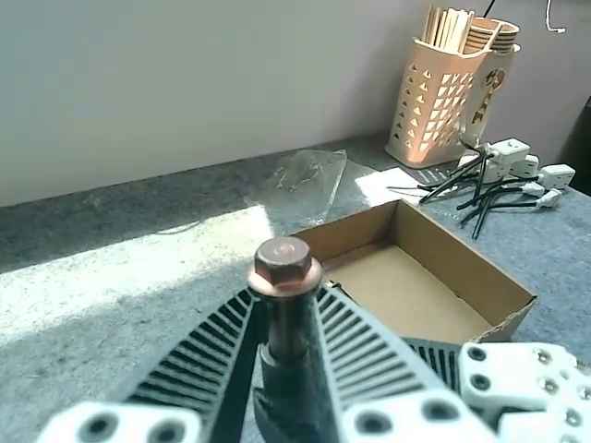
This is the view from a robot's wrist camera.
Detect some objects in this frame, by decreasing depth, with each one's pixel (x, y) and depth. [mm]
- white connector: [528, 167]; 587 mm
- white connector: [494, 172]; 566 mm
- white connector: [559, 176]; 563 mm
- white connector: [508, 152]; 554 mm
- white connector: [532, 188]; 551 mm
- white connector: [549, 199]; 530 mm
- beige plastic basket: [436, 85]; 526 mm
- clear plastic bag: [302, 187]; 505 mm
- open cardboard box: [410, 272]; 406 mm
- white connector: [495, 378]; 119 mm
- white connector: [564, 420]; 104 mm
- white connector: [435, 414]; 76 mm
- white connector: [85, 422]; 70 mm

